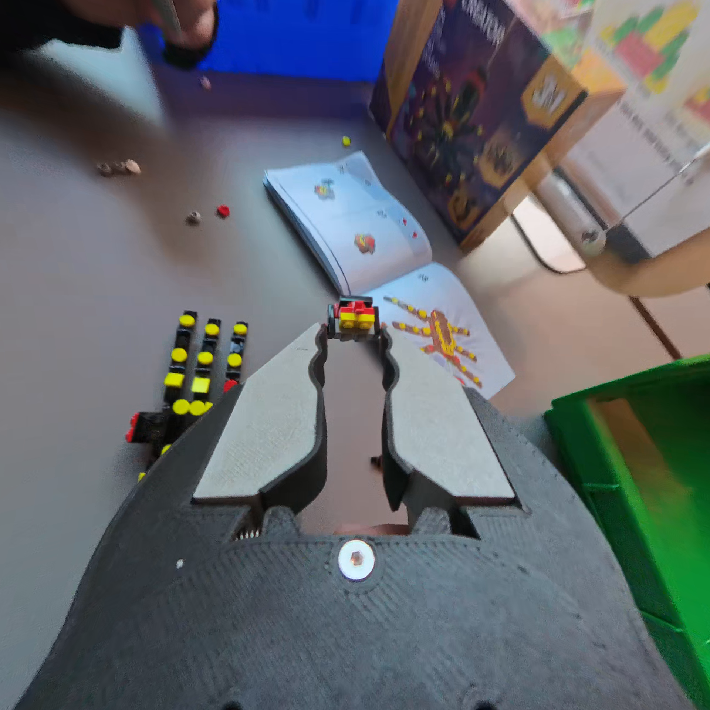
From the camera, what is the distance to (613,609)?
48mm

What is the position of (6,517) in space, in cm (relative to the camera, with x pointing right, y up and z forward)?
(-17.0, -7.9, 14.5)

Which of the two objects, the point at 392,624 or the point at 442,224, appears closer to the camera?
the point at 392,624

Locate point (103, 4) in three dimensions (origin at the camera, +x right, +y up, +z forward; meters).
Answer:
(-0.168, 0.233, 0.198)

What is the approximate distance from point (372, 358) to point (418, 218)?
166mm

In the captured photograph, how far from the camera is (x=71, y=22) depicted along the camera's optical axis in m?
0.21

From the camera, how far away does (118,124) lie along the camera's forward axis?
9.54 inches

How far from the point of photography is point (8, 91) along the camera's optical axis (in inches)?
8.85

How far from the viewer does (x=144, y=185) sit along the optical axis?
22.9 cm

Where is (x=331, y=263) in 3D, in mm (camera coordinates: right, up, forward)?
(-19, 72, 233)

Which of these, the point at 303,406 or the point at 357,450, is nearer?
the point at 303,406

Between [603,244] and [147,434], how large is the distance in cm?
35.9

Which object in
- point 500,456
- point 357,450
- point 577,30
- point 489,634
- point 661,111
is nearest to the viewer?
point 489,634

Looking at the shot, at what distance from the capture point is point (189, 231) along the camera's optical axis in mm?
227

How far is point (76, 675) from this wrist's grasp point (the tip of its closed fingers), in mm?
132

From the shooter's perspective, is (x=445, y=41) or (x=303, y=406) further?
(x=445, y=41)

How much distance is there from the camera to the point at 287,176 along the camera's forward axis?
260 millimetres

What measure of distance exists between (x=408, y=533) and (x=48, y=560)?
190mm

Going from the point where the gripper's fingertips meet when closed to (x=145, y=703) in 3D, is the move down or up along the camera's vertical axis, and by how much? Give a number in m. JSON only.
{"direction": "down", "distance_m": 0.057}

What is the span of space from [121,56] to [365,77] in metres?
0.25

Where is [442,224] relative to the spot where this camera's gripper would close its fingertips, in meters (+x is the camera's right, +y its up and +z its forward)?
(0.091, 0.121, 0.156)

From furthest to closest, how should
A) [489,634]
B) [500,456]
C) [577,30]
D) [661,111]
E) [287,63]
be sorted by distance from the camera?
[287,63]
[577,30]
[661,111]
[500,456]
[489,634]

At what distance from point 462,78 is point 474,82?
0.042 ft

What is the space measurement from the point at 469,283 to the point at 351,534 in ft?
0.78

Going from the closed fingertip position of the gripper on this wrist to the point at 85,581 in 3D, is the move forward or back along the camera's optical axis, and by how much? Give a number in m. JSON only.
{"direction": "back", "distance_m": 0.102}

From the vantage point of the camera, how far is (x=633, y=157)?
0.782 feet

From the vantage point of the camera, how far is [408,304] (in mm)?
244
